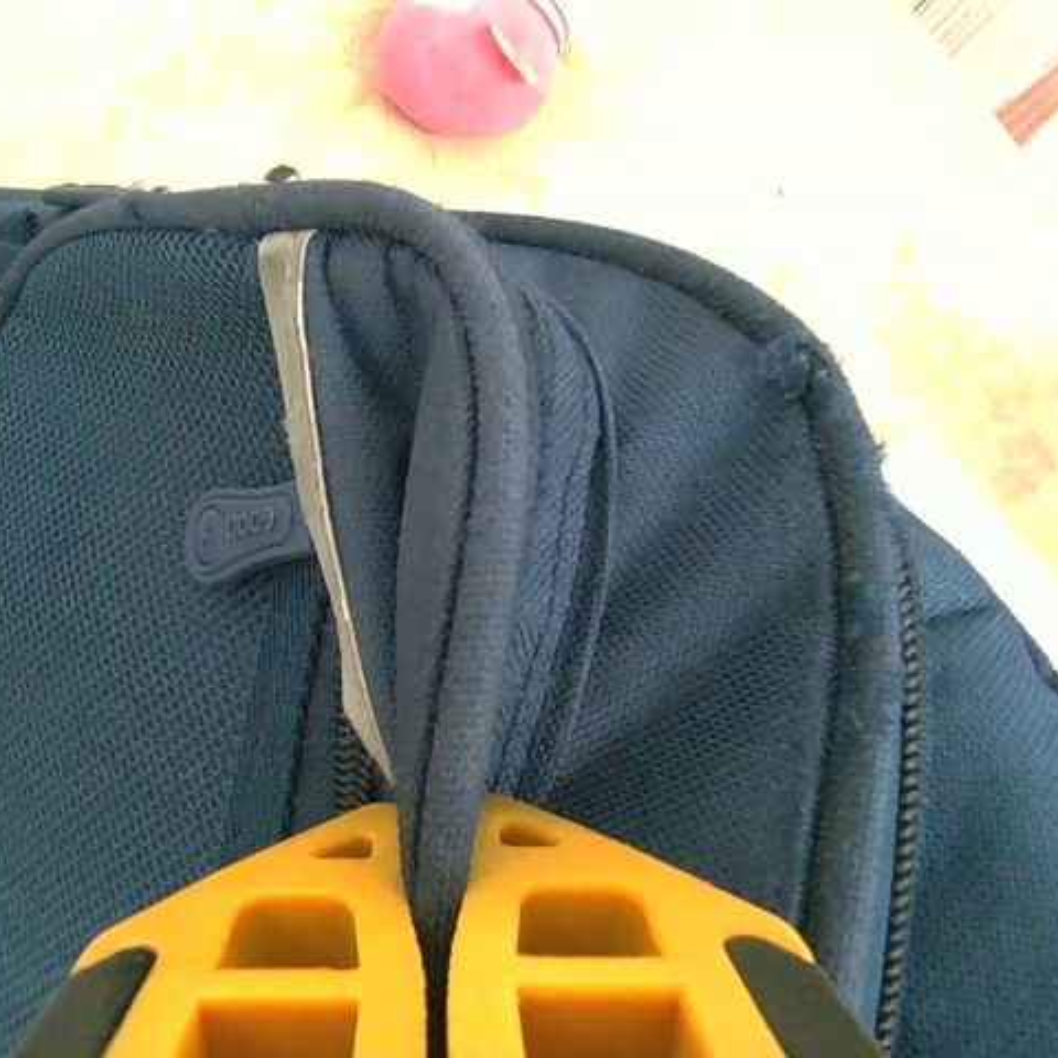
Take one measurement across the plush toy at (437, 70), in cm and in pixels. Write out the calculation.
Actual size ≈ 8.9 cm
Edge pixels: (373, 70), (556, 70)
Apparent size = 556 - 373 = 183 px
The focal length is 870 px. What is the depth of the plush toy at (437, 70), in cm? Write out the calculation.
Distance = focal length * actual size / apparent size = 870 * 8.9 / 183 = 42.3 cm
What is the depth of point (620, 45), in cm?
51.2
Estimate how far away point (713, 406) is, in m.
0.112
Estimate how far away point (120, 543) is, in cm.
12.4
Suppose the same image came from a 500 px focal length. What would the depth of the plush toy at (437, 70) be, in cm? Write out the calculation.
Distance = focal length * actual size / apparent size = 500 * 8.9 / 183 = 24.3 cm
